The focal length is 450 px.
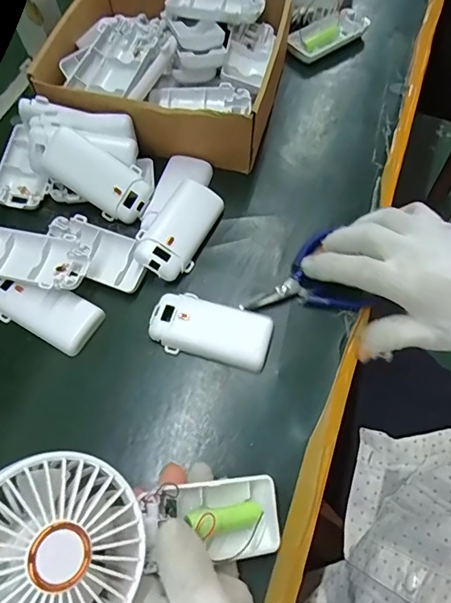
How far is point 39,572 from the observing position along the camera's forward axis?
19.1 centimetres

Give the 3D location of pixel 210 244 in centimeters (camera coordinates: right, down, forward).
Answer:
(-1.3, -4.9, 39.4)

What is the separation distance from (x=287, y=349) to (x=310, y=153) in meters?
0.214

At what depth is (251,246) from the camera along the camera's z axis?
1.293 feet

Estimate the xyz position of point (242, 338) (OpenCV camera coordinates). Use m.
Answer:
(0.013, 0.029, 0.349)

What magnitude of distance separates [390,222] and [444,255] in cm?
4.8

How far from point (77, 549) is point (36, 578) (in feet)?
0.065

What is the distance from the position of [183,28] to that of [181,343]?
31.8 centimetres

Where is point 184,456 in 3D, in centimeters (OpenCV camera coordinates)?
(-3.0, 11.0, 31.6)

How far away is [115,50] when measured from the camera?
43.5 cm

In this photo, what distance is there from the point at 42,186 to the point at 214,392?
25.2 cm

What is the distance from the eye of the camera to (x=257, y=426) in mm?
328

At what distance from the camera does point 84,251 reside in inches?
14.17

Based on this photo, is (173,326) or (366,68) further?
(366,68)

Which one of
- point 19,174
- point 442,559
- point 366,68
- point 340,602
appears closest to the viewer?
point 442,559

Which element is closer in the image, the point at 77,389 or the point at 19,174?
the point at 77,389

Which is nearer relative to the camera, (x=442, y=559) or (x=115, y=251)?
(x=442, y=559)

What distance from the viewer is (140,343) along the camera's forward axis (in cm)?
35.5

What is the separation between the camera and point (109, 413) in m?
0.333

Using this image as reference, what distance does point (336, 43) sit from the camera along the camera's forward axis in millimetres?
506

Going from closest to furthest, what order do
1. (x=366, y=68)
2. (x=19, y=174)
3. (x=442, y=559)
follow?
1. (x=442, y=559)
2. (x=19, y=174)
3. (x=366, y=68)

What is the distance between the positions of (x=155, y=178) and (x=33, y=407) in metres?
0.228

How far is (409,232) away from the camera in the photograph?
0.345 meters
